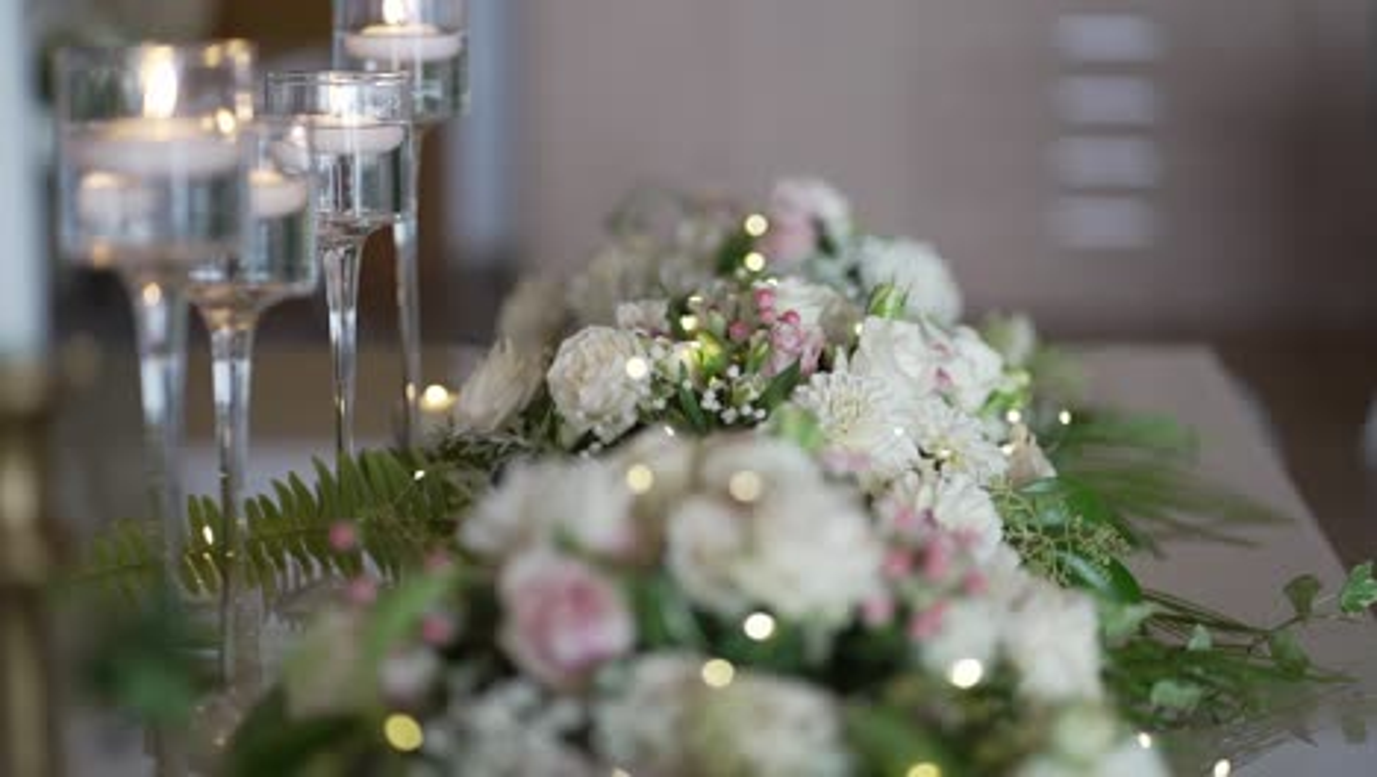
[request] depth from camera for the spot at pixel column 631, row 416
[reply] 231 centimeters
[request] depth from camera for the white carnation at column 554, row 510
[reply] 172 centimeters
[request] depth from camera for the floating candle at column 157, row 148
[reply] 190 centimeters
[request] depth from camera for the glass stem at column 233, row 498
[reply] 210 centimeters
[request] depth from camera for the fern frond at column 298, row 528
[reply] 234 centimeters
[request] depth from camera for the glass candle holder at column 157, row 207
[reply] 190 centimeters
